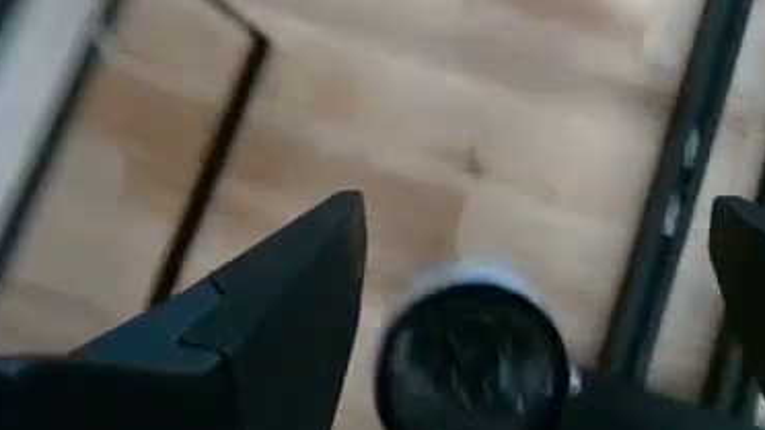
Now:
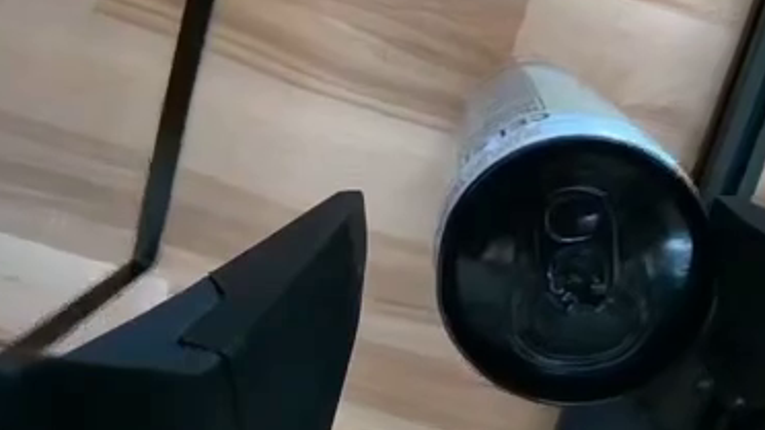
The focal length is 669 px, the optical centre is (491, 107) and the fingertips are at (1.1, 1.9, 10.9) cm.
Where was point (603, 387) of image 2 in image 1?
out of view
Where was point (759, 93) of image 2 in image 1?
[648, 282]
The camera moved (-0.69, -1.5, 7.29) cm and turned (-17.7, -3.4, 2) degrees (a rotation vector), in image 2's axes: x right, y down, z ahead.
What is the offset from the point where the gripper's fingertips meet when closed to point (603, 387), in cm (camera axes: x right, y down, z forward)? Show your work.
In image 1: out of view, so can't triangulate
Estimated depth ≈ 12.1 cm
Right of the camera = (x − centre x) × depth / focal length = (603 − 491) × 12.1 / 669 = 2.0 cm
Down from the camera = (y − centre y) × depth / focal length = (387 − 107) × 12.1 / 669 = 5.1 cm
From the fingertips = (right, down, depth) − fingertips = (2.0, 5.1, 12.1) − (1.1, 1.9, 10.9) = (0.9, 3.2, 1.2) cm
Between the fingers? no
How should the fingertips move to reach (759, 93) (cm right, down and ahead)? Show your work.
In image 1: (648, 282)
Lens distortion: small
Without the rotation = (648, 282) rotated by (17.7, 3.4, -2) degrees = (688, 66)
Parallax in x = 688 − 759 = -71 px
Pixels from centre = 688 − 491 = 197 px
Depth = (focal length × move right − pixels from centre × move ahead) / parallax = (669 × (-0.69) − 197 × 7.29) / (-71) = (-461.61 − 1436.13) / (-71) = -1897.74 / (-71) = 26.7 cm
Right of the camera = (x − centre x) × depth / focal length = (759 − 491) × 26.7 / 669 = 10.7 cm
Down from the camera = (y − centre y) × depth / focal length = (93 − 107) × 26.7 / 669 = -0.6 cm
From the fingertips = (right, down, depth) − fingertips = (10.7, -0.6, 26.7) − (1.1, 1.9, 10.9) = (9.6, -2.5, 15.8) cm
Between the fingers? no
